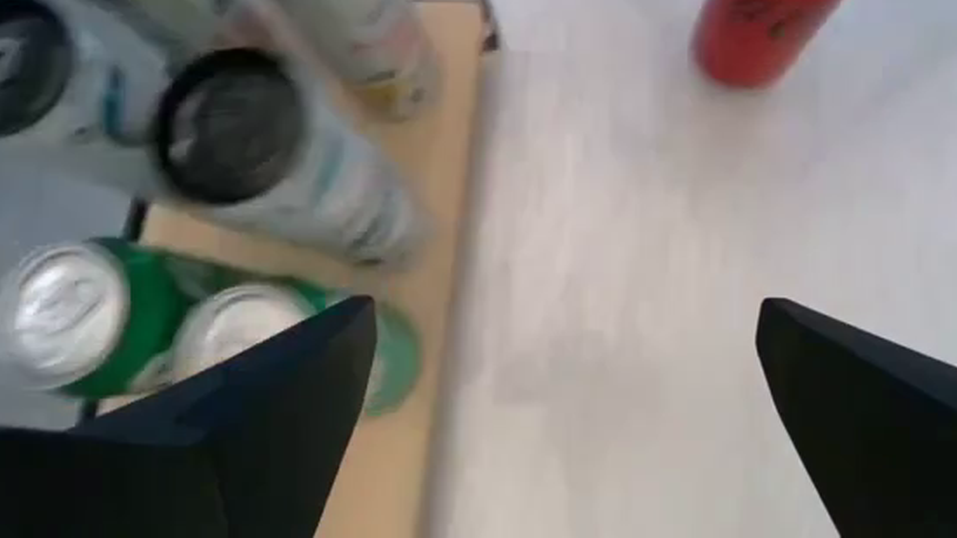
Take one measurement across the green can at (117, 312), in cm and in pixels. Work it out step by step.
Physical span ~ 5.7 cm
Edges: (96, 398), (135, 246)
Span in the image = sqrt((135 - 96)**2 + (398 - 246)**2) = 157 px
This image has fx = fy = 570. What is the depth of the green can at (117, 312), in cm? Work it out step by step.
Distance from the camera = focal length * physical span / span in the image = 570 * 5.7 / 157 = 20.7 cm
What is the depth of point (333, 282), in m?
0.32
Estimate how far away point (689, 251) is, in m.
0.35
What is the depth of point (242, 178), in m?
0.17
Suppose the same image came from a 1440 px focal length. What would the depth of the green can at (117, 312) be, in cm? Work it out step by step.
Distance from the camera = focal length * physical span / span in the image = 1440 * 5.7 / 157 = 52.3 cm
